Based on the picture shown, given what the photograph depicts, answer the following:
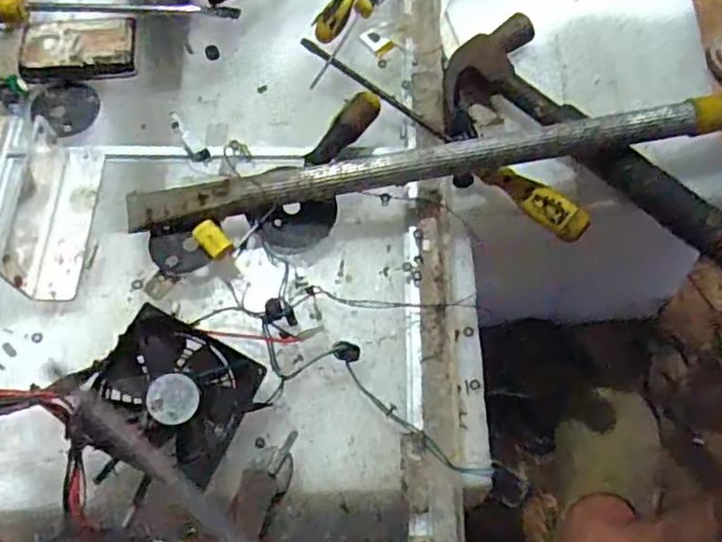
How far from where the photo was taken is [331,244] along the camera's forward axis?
1.680 feet

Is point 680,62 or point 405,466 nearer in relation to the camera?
point 405,466

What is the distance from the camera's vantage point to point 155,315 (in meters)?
0.426

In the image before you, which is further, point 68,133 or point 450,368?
point 68,133

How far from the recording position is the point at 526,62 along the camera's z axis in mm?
590

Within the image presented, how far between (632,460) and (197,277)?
18.61 inches

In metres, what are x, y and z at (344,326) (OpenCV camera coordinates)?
(-0.012, 0.041, 0.482)

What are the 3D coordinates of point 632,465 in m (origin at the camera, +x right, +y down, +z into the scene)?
(0.279, 0.200, 0.649)

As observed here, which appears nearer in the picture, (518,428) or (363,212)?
(363,212)

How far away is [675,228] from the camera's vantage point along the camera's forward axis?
0.488 metres

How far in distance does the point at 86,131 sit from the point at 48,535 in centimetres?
33.5

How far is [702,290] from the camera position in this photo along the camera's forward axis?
756 mm

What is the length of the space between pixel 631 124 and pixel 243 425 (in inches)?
14.28

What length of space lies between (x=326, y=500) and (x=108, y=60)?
16.18 inches

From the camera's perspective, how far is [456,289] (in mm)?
514

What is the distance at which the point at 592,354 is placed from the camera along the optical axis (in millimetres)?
741

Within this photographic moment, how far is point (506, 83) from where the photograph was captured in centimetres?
55.0

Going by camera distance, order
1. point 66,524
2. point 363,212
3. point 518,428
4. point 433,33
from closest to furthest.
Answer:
point 66,524
point 363,212
point 433,33
point 518,428

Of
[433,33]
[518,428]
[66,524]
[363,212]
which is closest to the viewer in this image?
[66,524]

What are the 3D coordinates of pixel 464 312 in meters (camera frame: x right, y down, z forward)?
(0.081, 0.032, 0.502)

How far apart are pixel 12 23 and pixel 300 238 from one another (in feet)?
1.130

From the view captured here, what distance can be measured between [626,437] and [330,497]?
375 mm

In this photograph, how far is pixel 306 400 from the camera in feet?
1.524
